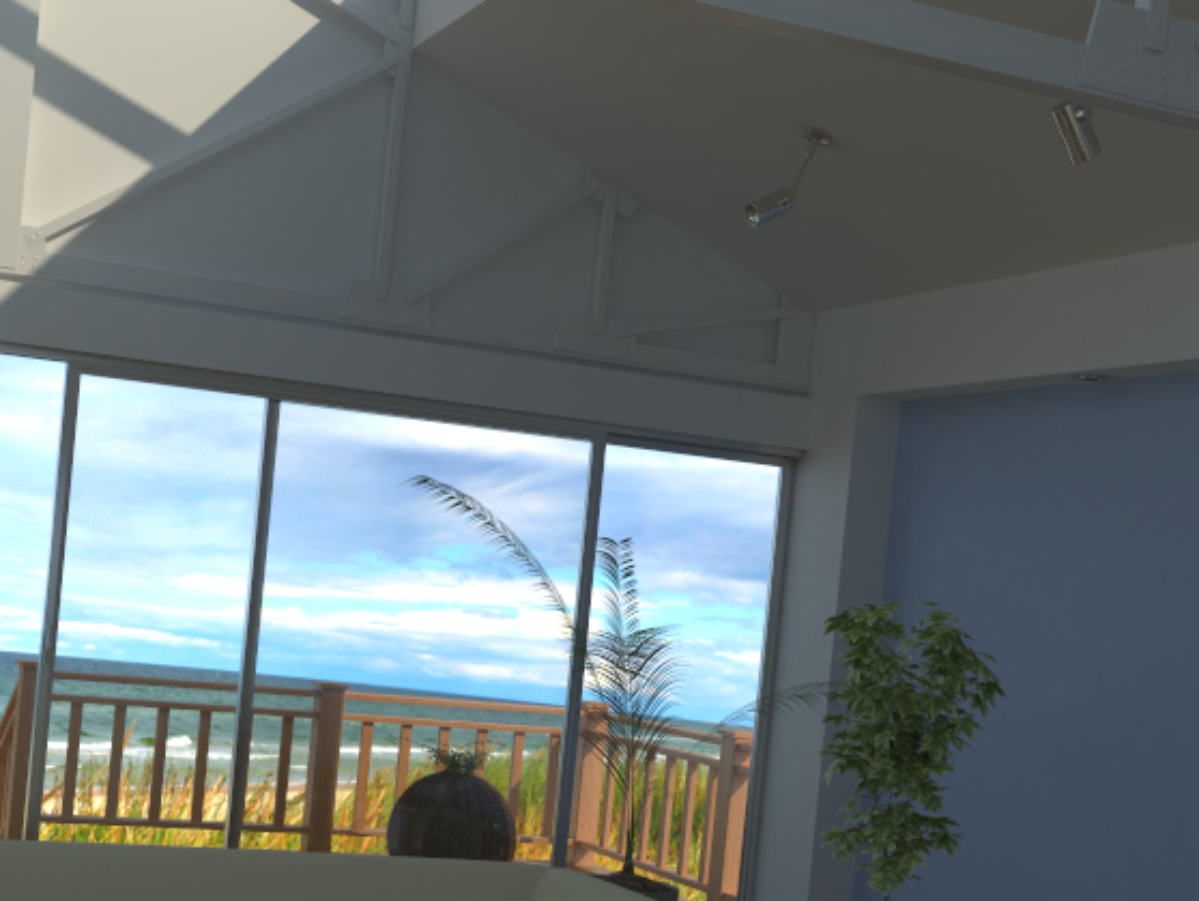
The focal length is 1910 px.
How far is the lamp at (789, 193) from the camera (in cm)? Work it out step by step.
Opposite edges: (827, 133), (753, 227)
Physical size ≈ 38.2 cm
Size in pixels = sqrt((827 - 753)^2 + (227 - 133)^2) = 120 px
Distance = focal length * physical size / size in pixels = 1910 * 38.2 / 120 = 608.0 cm
